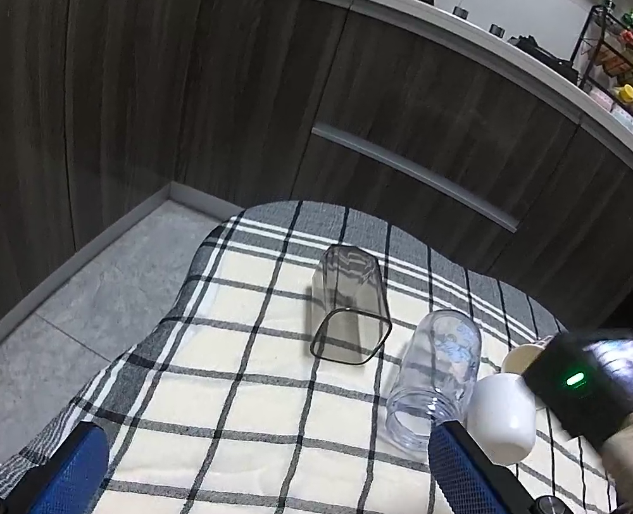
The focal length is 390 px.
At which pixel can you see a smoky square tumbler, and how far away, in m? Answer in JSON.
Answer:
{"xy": [348, 306], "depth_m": 0.300}

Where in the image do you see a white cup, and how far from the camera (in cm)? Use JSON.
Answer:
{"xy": [499, 424], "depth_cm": 27.4}

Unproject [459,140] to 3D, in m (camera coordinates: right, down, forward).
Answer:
(0.352, -0.291, 0.873)

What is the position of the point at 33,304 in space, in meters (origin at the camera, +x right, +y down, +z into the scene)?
(-0.659, 0.090, 0.728)

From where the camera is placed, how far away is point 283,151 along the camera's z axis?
102.8 cm

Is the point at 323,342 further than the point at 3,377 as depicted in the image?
No

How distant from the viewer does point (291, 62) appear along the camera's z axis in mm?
889

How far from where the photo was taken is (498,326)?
1.508 ft

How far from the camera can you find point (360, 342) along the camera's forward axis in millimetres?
362

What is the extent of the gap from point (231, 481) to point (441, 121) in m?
0.88

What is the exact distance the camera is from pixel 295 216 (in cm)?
49.4

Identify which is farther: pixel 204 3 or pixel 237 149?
pixel 237 149

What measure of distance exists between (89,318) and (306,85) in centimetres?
79.0

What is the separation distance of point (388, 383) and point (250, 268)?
0.18 meters

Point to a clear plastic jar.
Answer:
(435, 385)

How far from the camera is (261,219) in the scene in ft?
1.53

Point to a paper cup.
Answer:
(523, 357)

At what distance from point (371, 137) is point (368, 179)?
11.4 centimetres

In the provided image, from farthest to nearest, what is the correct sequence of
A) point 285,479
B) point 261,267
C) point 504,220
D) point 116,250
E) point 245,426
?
point 116,250 → point 504,220 → point 261,267 → point 245,426 → point 285,479

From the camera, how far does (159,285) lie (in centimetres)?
97.1

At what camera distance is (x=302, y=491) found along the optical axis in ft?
0.77
